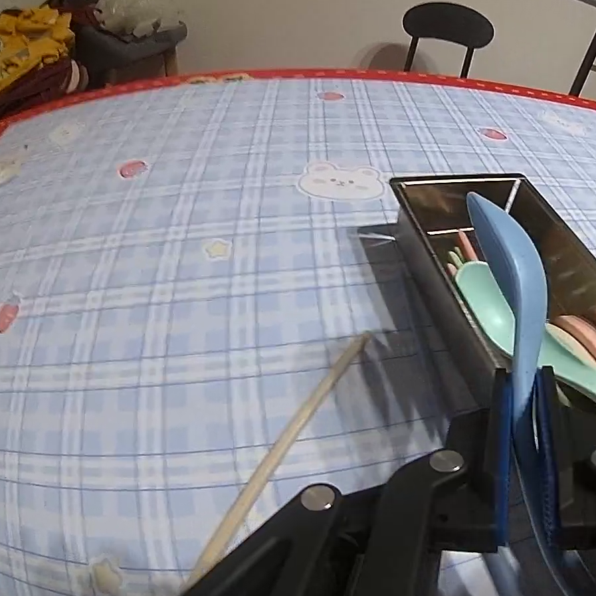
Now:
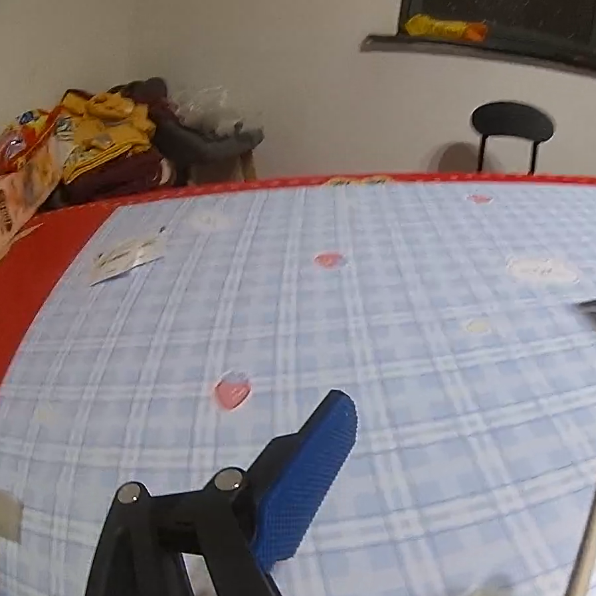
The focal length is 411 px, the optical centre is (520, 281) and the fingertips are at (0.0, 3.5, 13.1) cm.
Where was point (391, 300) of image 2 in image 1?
[156, 214]
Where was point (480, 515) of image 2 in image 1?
[124, 483]
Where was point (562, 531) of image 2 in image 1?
[190, 529]
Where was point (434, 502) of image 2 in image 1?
[90, 455]
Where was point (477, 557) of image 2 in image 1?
[109, 527]
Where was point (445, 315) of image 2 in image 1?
[194, 233]
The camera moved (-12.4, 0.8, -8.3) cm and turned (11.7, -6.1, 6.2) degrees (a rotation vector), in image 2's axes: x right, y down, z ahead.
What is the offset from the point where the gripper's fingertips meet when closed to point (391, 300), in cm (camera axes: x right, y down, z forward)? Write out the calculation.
Same point in image 1: (156, 214)
Lens distortion: too large to triangulate
Estimated depth ~ 29.6 cm
Right of the camera ~ -9.6 cm
Down from the camera ~ 1.4 cm
Offset = (right, down, depth) - fingertips = (-9.6, 1.4, 29.6) - (0.0, 3.5, 13.1) = (-9.6, -2.1, 16.5) cm
Between the fingers? no
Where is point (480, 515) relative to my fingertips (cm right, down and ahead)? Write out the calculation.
Same point in image 1: (124, 483)
Lens distortion: too large to triangulate
Estimated depth ~ 16.8 cm
Right of the camera ~ -1.9 cm
Down from the camera ~ 10.9 cm
Offset = (right, down, depth) - fingertips = (-1.9, 10.9, 16.8) - (0.0, 3.5, 13.1) = (-1.9, 7.4, 3.7) cm
Between the fingers? no
